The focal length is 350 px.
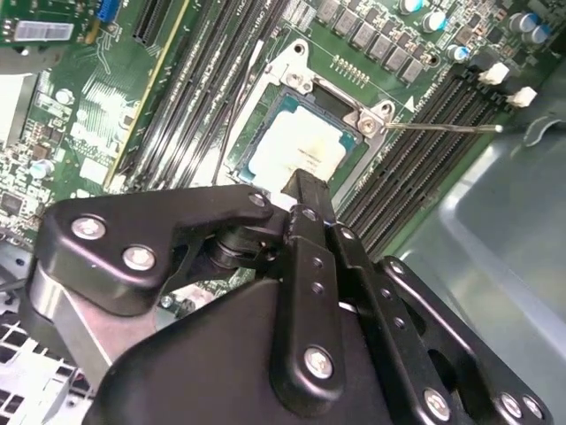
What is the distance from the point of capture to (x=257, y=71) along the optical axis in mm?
182

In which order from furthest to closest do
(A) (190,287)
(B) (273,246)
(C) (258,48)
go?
1. (A) (190,287)
2. (C) (258,48)
3. (B) (273,246)

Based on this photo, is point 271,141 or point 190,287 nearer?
point 271,141

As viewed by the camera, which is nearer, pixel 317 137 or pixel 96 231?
pixel 96 231

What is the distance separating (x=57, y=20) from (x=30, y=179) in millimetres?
110

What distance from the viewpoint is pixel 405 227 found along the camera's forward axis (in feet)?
0.734

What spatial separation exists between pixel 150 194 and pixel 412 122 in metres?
0.157

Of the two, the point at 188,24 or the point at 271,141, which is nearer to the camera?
the point at 188,24

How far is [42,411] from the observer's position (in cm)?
21.7

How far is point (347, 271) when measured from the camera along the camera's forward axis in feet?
0.347

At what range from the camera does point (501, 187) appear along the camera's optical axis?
18.7cm

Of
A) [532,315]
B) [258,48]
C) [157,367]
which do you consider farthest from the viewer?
[258,48]

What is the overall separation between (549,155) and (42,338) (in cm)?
21.3

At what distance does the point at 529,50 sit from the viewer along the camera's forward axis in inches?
7.13

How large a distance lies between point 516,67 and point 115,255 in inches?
8.41

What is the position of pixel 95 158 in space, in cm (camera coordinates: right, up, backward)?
(-10.7, 3.0, -20.1)

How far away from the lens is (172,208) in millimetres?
88

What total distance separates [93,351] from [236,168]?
14.8cm

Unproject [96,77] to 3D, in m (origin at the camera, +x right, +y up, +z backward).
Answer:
(-0.097, 0.070, -0.182)

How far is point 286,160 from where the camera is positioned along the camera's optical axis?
0.195 m

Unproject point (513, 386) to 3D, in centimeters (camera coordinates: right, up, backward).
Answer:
(5.8, -4.4, -8.7)

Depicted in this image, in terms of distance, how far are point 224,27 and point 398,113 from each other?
0.336 feet

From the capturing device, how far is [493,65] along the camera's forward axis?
0.168 meters
